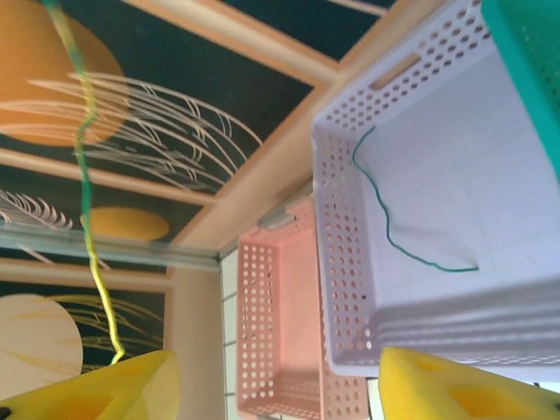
- what in-plane offset gets the end effector aligned with the teal basket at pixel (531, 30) in the wrist cam view
Don't use digits.
- twenty centimetres to the right and eight centimetres up
- how far forward must the claw go to be level with the teal basket
Don't use digits.
- twenty-six centimetres
